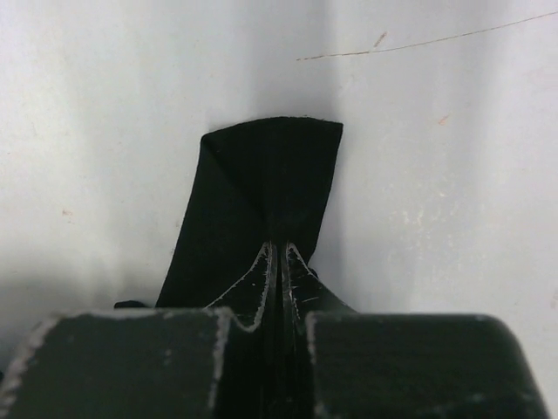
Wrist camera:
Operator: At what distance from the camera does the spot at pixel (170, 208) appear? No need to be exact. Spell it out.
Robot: One hundred fifty-seven millimetres.
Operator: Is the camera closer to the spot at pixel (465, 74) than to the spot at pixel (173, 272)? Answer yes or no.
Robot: Yes.
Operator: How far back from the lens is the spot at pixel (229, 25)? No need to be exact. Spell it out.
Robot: One hundred thirty millimetres.
